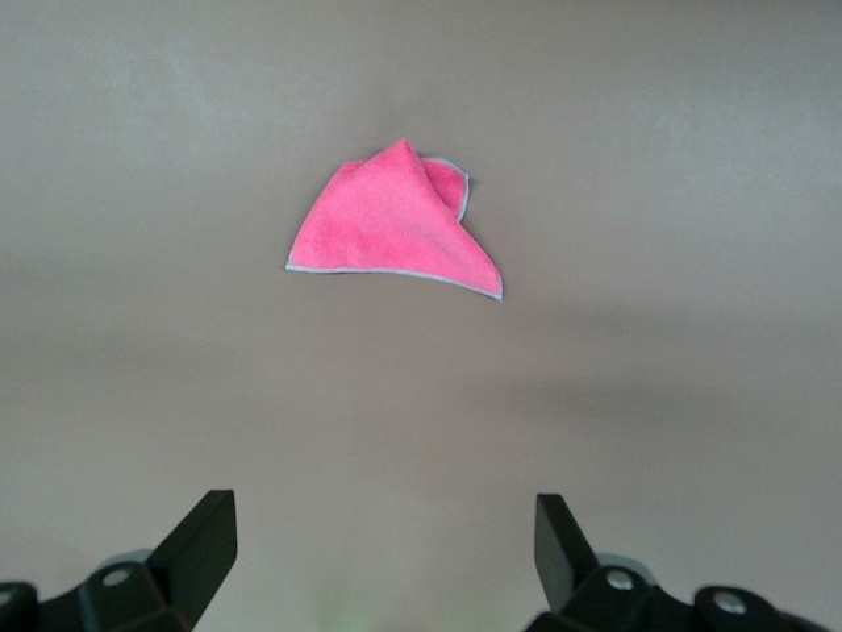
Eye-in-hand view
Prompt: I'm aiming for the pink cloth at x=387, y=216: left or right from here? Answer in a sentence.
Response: The side of the gripper that the pink cloth at x=387, y=216 is on is the left.

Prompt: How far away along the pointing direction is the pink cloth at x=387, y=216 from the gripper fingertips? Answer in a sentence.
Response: The along-axis distance from the fingertips to the pink cloth at x=387, y=216 works out to 355 mm.

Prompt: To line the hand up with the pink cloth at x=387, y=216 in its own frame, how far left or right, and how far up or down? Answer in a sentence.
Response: The alignment correction needed for the pink cloth at x=387, y=216 in gripper coordinates is 22 mm to the left and 120 mm up.

